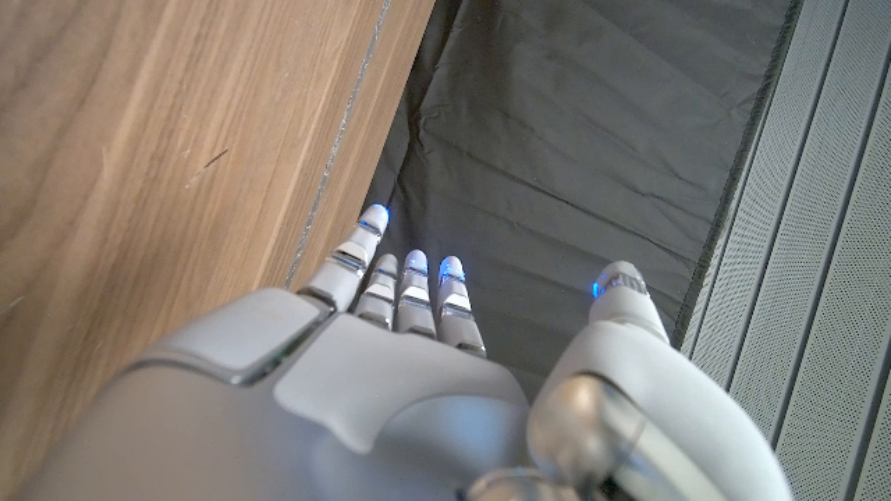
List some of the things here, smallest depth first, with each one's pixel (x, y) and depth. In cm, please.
black fabric sheet: [540, 145], 69.5 cm
gray perforated panel: [751, 237], 130.9 cm

